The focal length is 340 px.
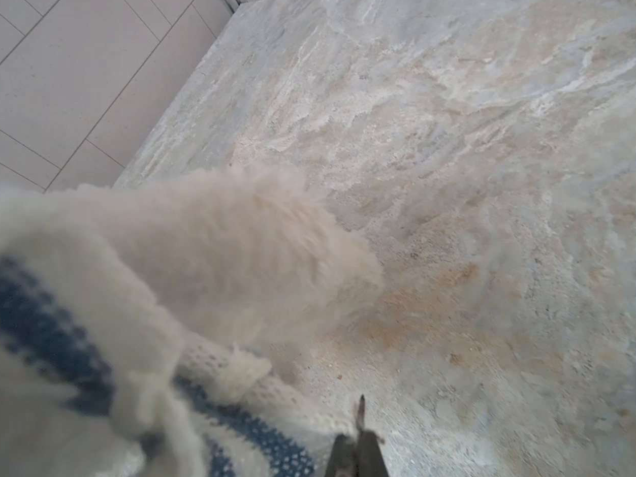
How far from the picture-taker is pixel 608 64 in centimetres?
27.4

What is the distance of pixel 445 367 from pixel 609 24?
320 mm

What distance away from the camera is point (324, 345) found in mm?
277

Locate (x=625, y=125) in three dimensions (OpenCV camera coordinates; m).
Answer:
(0.234, -0.080, 0.244)

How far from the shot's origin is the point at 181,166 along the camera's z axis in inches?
20.29

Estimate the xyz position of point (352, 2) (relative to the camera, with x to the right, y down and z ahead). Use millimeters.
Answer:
(52, -318, 512)

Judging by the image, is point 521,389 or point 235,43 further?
point 235,43

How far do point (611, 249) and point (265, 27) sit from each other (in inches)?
23.07

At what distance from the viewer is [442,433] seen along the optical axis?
209 mm

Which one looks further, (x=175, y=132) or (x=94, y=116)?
(x=94, y=116)

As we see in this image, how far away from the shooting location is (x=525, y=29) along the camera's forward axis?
33.5 centimetres

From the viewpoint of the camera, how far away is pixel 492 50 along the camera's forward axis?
342 millimetres

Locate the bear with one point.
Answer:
(249, 256)

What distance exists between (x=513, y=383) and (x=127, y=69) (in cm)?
71.9

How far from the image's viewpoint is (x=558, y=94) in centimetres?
28.3

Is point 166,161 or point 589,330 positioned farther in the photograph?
point 166,161

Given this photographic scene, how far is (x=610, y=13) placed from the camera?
296mm

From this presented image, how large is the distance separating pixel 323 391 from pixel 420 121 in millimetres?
255
